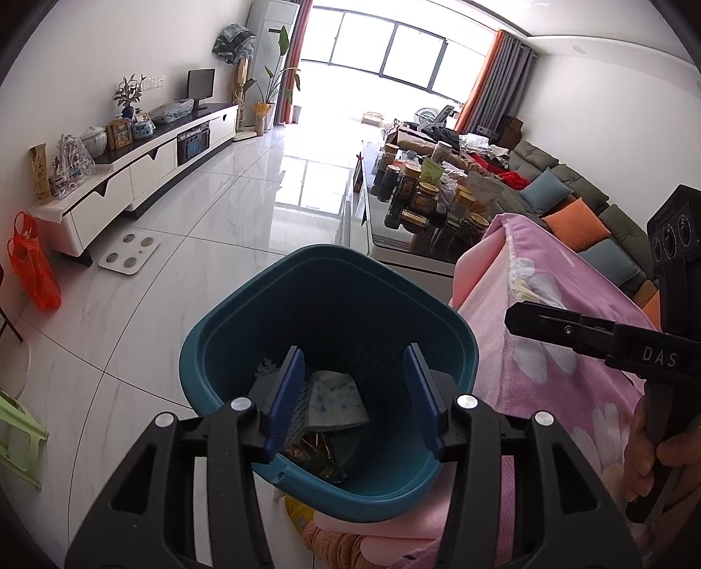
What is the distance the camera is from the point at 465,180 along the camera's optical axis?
1.016 m

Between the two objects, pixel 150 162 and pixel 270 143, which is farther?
pixel 270 143

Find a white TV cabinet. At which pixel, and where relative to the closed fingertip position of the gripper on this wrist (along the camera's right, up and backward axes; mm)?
(145,175), offset (-1156, 628, -941)

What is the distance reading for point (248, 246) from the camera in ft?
3.927

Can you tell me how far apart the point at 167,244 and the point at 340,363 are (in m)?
1.204

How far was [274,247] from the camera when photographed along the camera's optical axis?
1.247 metres

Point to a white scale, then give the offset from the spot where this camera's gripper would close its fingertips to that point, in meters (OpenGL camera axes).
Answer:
(129, 254), offset (-1.047, 0.167, -0.802)

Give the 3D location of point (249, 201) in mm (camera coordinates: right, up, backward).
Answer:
(-626, 485, -1484)

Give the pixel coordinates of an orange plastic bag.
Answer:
(33, 272)

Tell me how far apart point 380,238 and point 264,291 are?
1.980 ft

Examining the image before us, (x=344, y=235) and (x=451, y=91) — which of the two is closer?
(x=344, y=235)

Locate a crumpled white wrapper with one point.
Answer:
(338, 401)

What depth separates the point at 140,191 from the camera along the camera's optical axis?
107.6cm

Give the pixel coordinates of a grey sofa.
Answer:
(605, 219)

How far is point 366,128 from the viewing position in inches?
152.28

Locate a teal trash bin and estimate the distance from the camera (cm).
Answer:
(246, 333), 19.2 cm

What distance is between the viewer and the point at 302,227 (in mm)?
1428

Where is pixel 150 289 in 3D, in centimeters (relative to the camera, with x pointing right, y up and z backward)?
(-81.2, -2.7, -85.6)

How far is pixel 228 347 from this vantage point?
0.177 metres

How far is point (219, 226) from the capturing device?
125.4cm

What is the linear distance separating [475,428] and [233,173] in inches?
81.01

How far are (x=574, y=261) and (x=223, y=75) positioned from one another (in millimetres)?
3023
